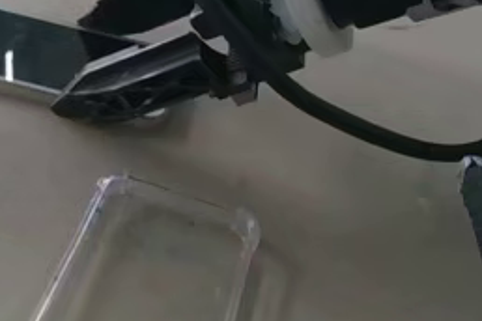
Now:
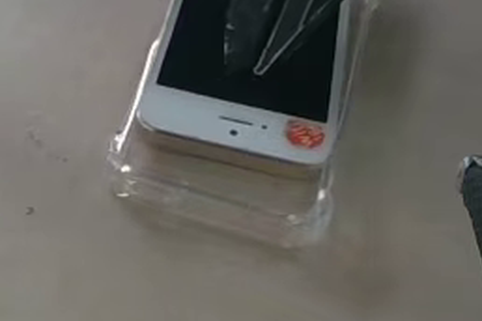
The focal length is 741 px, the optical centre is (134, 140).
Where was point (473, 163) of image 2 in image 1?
on the gripper
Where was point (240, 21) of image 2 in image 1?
moved
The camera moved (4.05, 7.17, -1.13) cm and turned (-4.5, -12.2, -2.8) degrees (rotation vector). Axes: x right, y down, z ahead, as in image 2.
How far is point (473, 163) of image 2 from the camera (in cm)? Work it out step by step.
Match in image 1: it moves with the camera, so can't triangulate
Depth ≈ 10.1 cm
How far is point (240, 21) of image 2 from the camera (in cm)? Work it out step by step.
Match in image 1: it moved, so can't triangulate
Depth ≈ 21.1 cm
